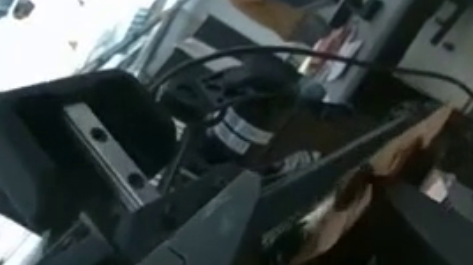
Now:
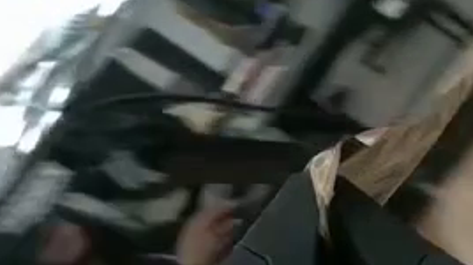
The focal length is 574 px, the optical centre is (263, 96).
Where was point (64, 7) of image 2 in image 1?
[130, 2]
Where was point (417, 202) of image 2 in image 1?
out of view
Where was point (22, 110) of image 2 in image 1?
hidden
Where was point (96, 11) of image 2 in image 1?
[158, 4]
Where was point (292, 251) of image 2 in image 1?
on the gripper
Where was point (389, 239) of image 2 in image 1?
on the gripper
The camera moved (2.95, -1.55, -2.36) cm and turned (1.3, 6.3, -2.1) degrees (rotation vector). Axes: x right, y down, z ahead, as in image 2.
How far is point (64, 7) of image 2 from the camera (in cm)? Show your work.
In image 1: (130, 2)
Lens distortion: small
Corrected for the turn = (130, 2) rotated by (-1.3, -6.3, 2.1) degrees = (66, 6)
Shift in x = 66 - 64 = 2 px, too small to triangulate
Estimated depth ≈ 435.7 cm
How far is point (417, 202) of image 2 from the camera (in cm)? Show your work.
In image 1: out of view, so can't triangulate
Estimated depth ≈ 71.5 cm
